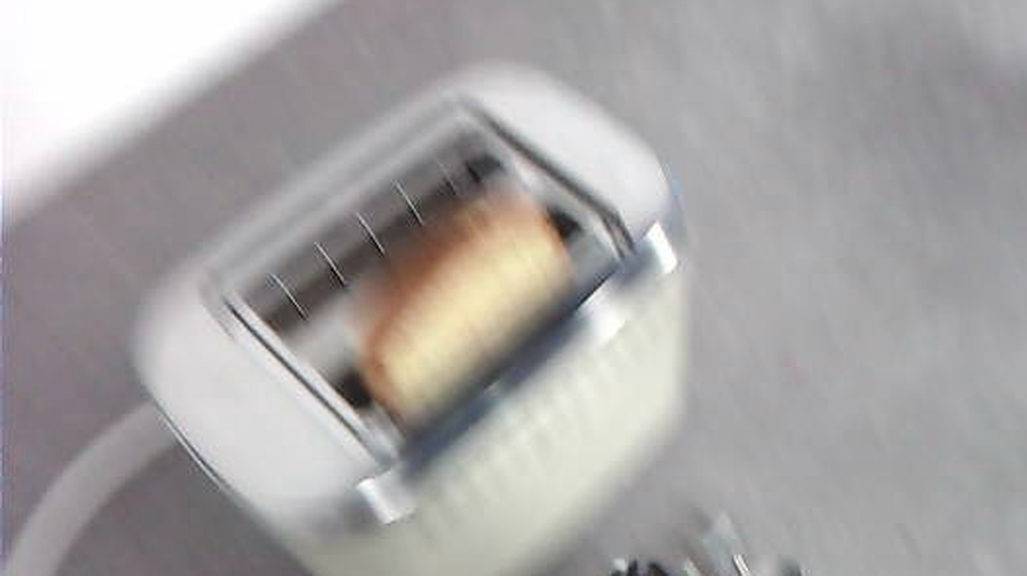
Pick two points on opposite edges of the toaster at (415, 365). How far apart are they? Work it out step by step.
Physical span ~ 25.9 cm
Opposite edges: (259, 522), (640, 141)
Span in pixels = sqrt((640 - 259)**2 + (522 - 141)**2) = 539 px
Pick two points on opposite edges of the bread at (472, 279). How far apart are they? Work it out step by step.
Physical span ~ 10.5 cm
Opposite edges: (364, 377), (546, 212)
Span in pixels = sqrt((546 - 364)**2 + (377 - 212)**2) = 246 px
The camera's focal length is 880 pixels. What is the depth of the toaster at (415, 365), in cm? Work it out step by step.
Distance from the camera = focal length * physical span / span in pixels = 880 * 25.9 / 539 = 42.3 cm
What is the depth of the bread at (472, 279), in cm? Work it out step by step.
Distance from the camera = focal length * physical span / span in pixels = 880 * 10.5 / 246 = 37.6 cm
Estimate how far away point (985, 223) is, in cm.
66.3
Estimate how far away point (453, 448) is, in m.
0.378
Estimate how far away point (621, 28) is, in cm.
77.4
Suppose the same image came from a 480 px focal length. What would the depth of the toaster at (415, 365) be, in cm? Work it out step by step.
Distance from the camera = focal length * physical span / span in pixels = 480 * 25.9 / 539 = 23.1 cm
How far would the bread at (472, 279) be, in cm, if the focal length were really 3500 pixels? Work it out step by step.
Distance from the camera = focal length * physical span / span in pixels = 3500 * 10.5 / 246 = 149.4 cm
